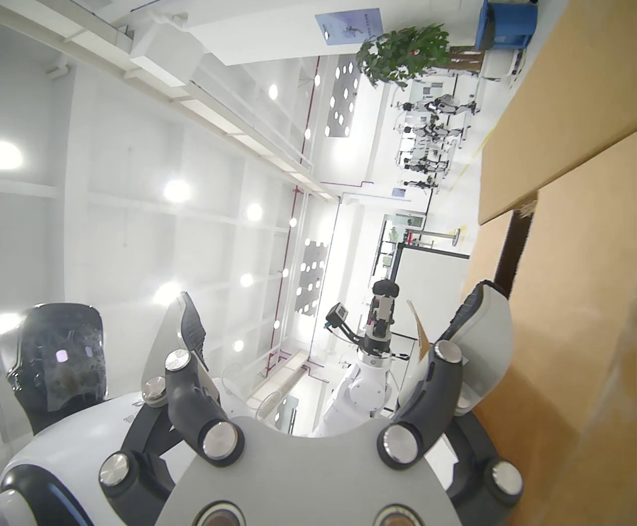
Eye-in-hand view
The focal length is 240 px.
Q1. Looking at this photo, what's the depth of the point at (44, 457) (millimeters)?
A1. It's 317 mm away.

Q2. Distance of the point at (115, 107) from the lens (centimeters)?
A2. That's 405.6 cm.

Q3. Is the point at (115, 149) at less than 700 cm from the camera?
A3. yes

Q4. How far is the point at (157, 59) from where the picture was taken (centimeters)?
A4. Roughly 357.4 cm.

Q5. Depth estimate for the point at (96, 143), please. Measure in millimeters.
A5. I'd say 3942 mm.

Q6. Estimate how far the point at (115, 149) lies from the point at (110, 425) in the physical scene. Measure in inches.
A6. That's roughly 217.7 in.

